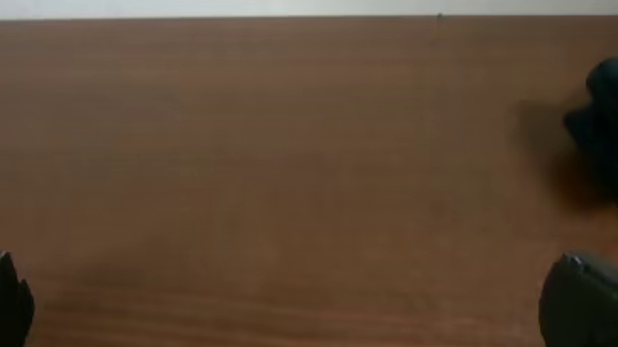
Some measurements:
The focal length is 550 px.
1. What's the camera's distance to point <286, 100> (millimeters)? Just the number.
468
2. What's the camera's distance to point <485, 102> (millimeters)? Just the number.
458
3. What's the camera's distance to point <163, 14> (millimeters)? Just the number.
615
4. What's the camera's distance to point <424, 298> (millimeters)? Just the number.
306
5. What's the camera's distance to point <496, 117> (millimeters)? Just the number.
442
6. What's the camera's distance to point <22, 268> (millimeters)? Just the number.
329
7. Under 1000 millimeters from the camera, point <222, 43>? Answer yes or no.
Yes.
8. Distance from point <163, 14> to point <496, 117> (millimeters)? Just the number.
387
